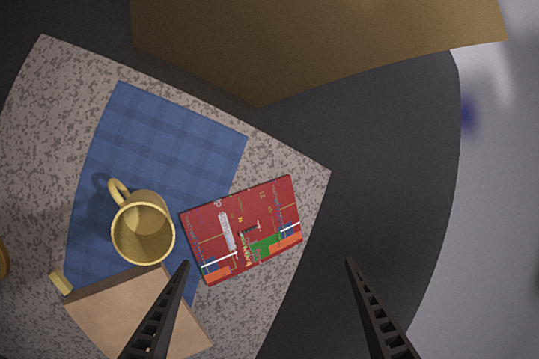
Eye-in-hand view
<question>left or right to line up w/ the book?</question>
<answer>left</answer>
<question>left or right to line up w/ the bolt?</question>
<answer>left</answer>
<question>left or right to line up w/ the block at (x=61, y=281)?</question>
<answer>left</answer>
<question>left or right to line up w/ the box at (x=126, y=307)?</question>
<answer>left</answer>
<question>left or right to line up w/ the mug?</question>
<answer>left</answer>
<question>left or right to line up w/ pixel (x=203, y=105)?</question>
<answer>left</answer>
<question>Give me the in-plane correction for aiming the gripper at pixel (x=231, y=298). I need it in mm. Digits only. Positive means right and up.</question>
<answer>-68, -294</answer>
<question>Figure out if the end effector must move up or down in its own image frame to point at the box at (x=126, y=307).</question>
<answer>down</answer>
